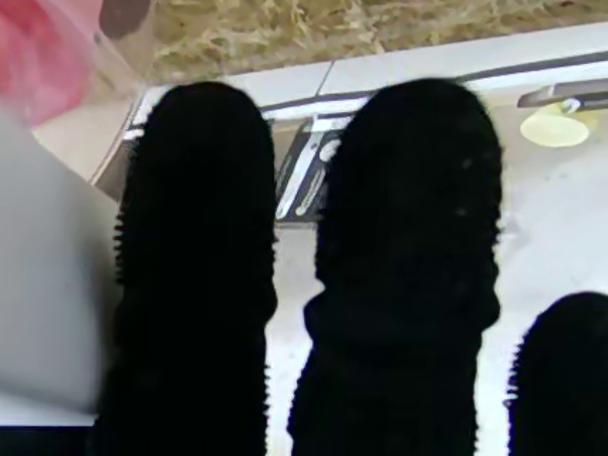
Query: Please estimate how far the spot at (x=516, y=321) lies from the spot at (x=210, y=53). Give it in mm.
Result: 345 mm
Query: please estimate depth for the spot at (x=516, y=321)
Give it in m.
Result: 0.455 m
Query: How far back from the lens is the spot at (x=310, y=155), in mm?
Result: 637 mm
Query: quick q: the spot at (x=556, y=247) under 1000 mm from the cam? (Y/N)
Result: Y
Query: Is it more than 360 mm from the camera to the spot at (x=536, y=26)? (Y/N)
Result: Y
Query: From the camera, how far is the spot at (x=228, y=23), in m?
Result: 0.619 m
